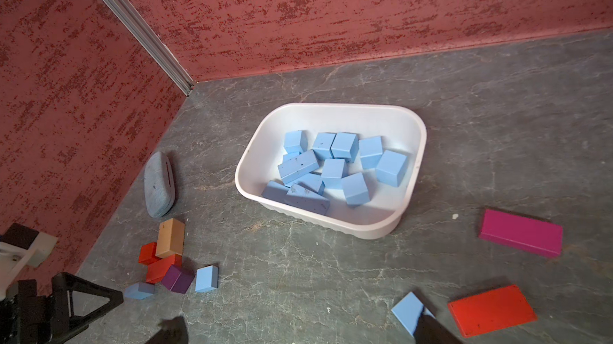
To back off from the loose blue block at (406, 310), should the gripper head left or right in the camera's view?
left
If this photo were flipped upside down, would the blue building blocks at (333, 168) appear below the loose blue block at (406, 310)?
yes
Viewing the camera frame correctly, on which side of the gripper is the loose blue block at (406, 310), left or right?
right
